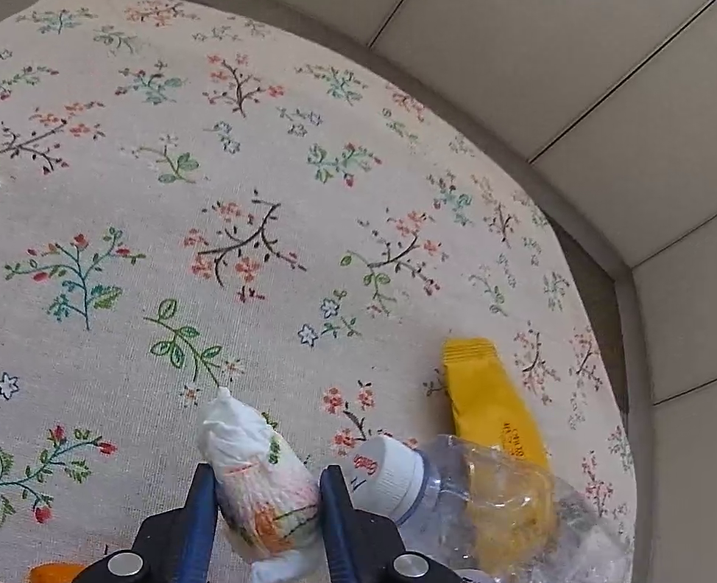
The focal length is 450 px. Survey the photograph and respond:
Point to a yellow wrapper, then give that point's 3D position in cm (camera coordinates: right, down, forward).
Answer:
(484,395), at (6.8, 5.2, 23.0)

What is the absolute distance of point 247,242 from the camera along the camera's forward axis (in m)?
0.205

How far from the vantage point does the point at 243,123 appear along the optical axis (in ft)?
0.782

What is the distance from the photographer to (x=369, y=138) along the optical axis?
28.7 cm

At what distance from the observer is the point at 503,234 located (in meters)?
0.329

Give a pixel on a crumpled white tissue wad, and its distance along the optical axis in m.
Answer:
(258, 477), 0.105 m

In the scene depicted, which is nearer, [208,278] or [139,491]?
[139,491]

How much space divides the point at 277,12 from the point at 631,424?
1.125m

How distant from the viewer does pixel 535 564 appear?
0.184 meters

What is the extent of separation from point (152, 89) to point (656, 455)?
38.42 inches

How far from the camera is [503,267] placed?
0.311m

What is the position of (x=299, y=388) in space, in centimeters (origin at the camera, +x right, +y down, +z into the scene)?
(-2.5, 4.1, 18.9)

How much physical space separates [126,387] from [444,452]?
0.126 m

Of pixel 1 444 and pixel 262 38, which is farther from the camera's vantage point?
pixel 262 38

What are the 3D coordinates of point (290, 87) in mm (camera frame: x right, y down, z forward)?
(-38, -133, 272)

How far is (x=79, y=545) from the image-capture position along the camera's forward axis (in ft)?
0.375

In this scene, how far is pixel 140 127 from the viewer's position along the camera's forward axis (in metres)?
0.206

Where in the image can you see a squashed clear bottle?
[492, 514]

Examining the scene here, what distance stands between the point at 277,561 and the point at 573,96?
935mm

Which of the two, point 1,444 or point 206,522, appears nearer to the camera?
point 206,522

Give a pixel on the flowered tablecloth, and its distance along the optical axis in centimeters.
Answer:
(50, 219), 16.2 centimeters
